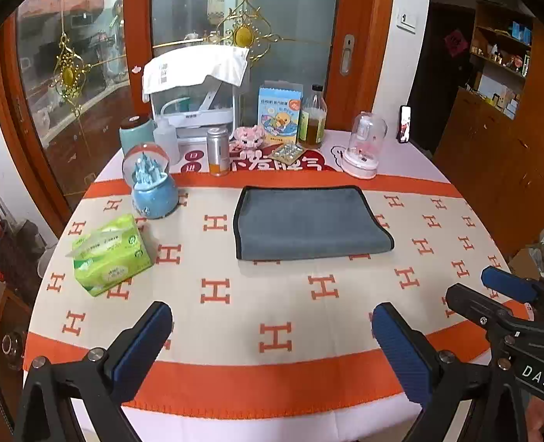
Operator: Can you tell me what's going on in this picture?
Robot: Black gripper fingers reach over a table with a patterned red-and-white cover, which holds a dark flat mat, a green pack and various containers near the back.
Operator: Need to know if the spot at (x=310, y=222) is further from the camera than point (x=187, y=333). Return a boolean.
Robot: true
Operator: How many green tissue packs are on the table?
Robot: Just one
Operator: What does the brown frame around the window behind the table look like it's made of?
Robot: Wood
